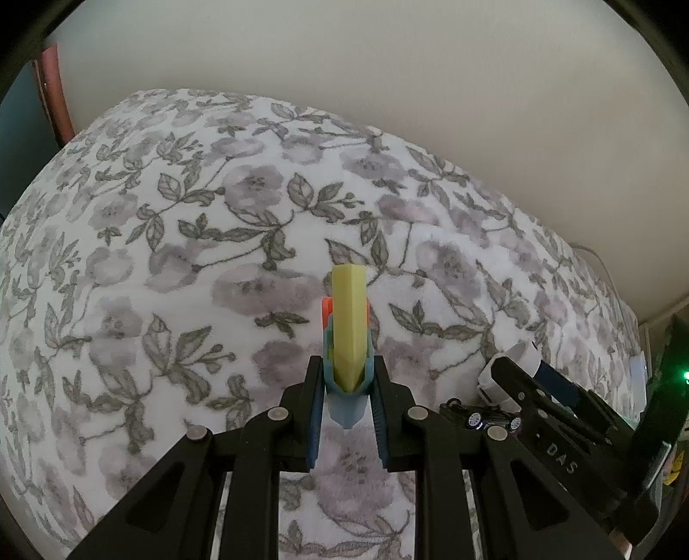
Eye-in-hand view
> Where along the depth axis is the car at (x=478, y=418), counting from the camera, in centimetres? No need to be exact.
~15 cm
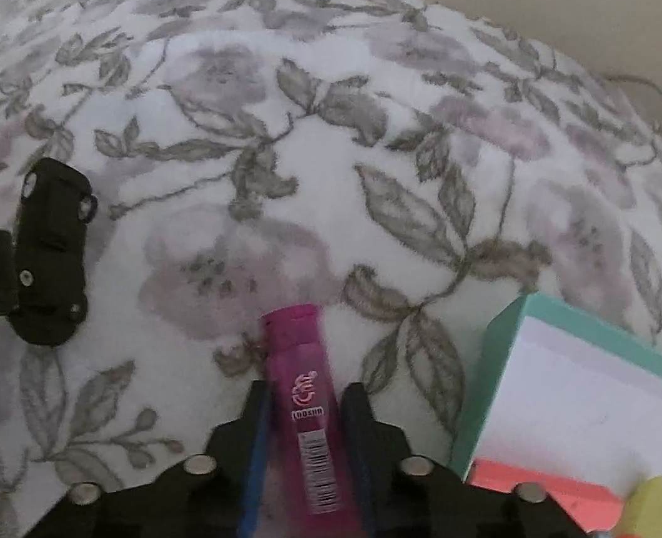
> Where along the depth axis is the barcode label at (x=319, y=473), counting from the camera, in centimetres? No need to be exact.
~10 cm
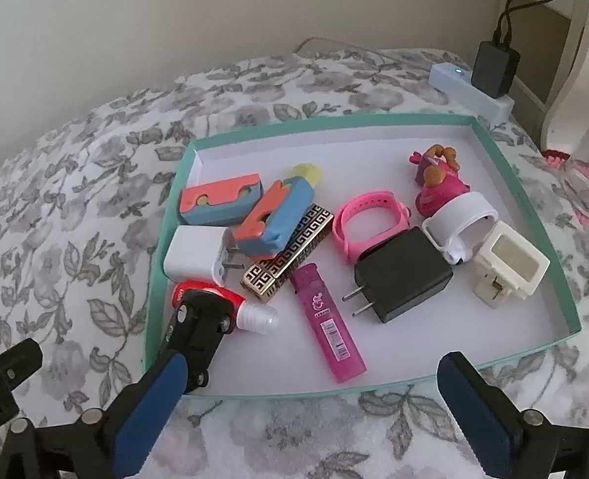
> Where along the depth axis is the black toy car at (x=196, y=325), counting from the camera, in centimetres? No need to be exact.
~16 cm
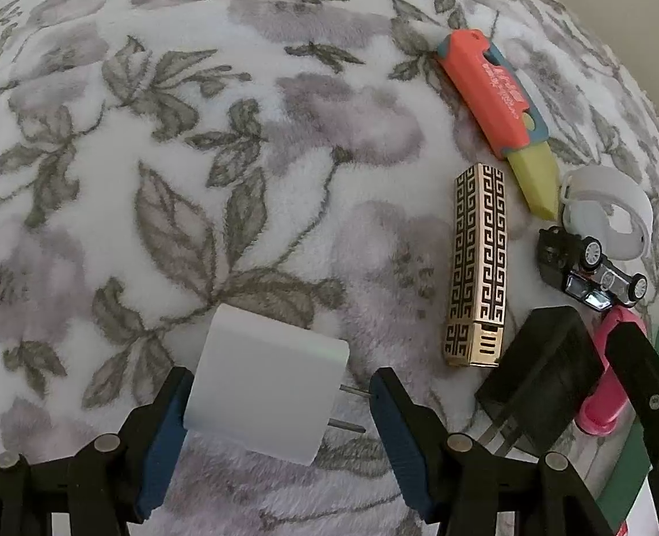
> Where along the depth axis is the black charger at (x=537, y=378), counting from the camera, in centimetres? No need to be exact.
~11 cm
